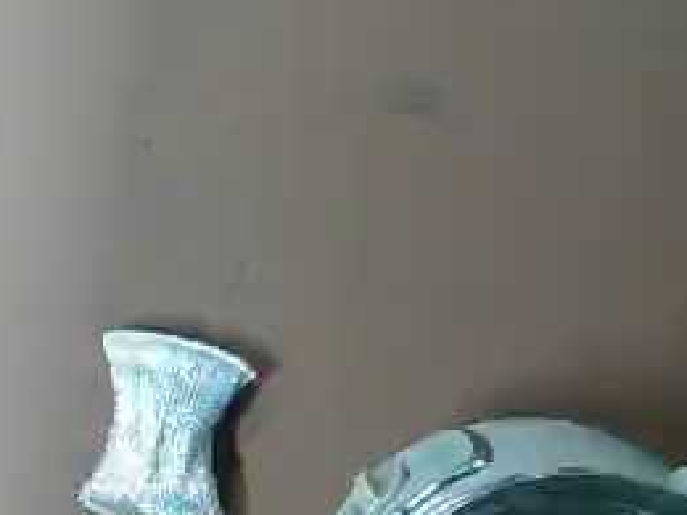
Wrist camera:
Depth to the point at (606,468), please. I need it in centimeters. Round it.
51 centimeters

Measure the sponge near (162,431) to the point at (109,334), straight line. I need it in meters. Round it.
0.07 meters

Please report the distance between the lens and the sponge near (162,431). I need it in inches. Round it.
24 inches

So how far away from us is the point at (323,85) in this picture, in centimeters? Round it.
62 centimeters

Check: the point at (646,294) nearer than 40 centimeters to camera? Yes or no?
no

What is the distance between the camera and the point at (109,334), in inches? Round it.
24 inches

